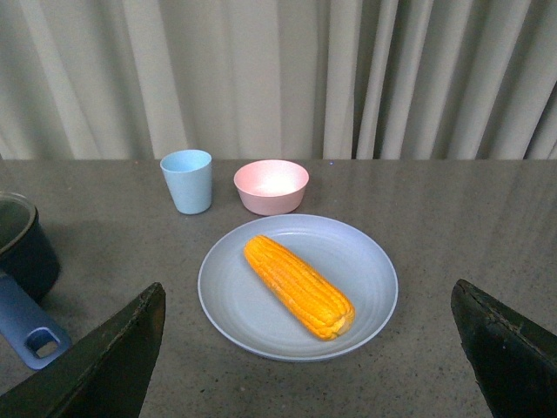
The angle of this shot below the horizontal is 33 deg.
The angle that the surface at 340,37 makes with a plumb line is 3 deg.
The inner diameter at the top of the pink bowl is 10.4cm.
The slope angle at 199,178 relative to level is 81 deg.
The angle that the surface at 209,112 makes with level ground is 88 deg.
